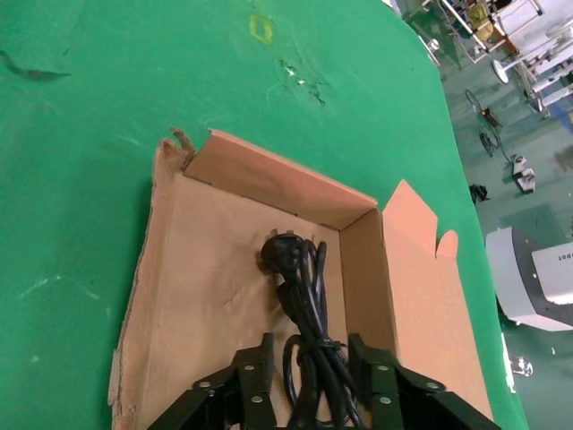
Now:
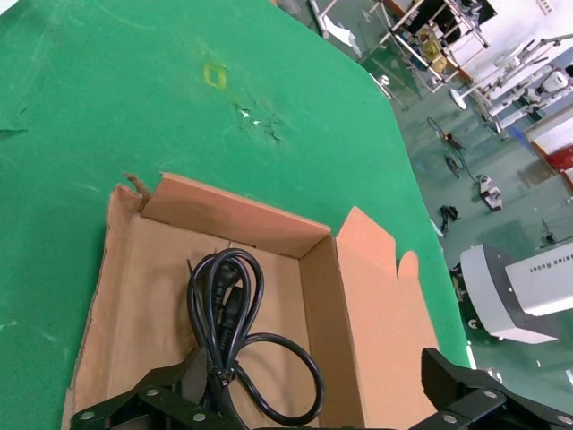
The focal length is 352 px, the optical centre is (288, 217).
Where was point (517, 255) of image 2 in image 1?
[546, 241]
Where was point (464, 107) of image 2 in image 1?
[505, 80]
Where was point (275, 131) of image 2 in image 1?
[320, 92]
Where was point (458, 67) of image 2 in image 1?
[505, 36]
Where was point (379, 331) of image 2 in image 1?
[416, 311]
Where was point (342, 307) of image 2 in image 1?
[385, 285]
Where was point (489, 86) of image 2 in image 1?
[536, 59]
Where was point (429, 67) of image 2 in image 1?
[473, 34]
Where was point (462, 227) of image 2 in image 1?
[490, 207]
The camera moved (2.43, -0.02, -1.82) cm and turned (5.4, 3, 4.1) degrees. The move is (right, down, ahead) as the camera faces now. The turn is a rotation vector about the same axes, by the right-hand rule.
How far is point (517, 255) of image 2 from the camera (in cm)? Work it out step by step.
Match in image 1: (546, 241)
Lens distortion: small
Corrected for the turn = (546, 241) rotated by (-5.4, -3, -4.1) degrees = (523, 256)
Disparity in x = 523 - 517 = 6 px, too small to triangulate
Estimated depth: about 332.2 cm
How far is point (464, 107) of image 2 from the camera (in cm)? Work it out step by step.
Match in image 1: (505, 80)
Lens distortion: small
Corrected for the turn = (505, 80) rotated by (-5.4, -3, -4.1) degrees = (465, 107)
Disparity in x = 465 - 464 = 1 px, too small to triangulate
Estimated depth: about 490.5 cm
